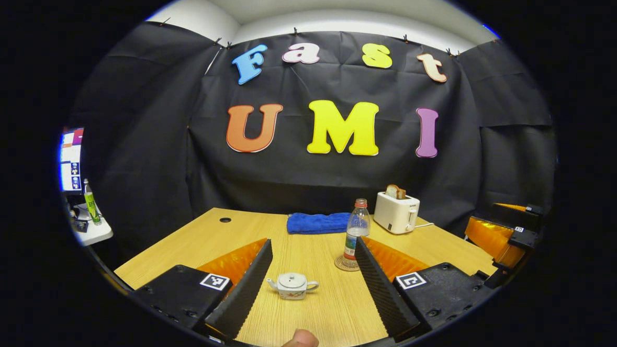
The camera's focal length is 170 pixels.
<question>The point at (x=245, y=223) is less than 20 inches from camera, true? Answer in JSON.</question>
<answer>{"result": false}</answer>
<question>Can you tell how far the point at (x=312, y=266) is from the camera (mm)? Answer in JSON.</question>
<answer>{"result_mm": 392}</answer>
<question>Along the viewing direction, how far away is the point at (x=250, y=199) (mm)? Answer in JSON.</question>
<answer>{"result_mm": 787}</answer>
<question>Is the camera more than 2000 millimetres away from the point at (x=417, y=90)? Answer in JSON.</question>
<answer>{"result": false}</answer>
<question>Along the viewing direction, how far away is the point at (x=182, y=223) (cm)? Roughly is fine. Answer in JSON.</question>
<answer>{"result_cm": 70}</answer>
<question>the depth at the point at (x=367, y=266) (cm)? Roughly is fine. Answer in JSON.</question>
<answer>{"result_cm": 10}</answer>
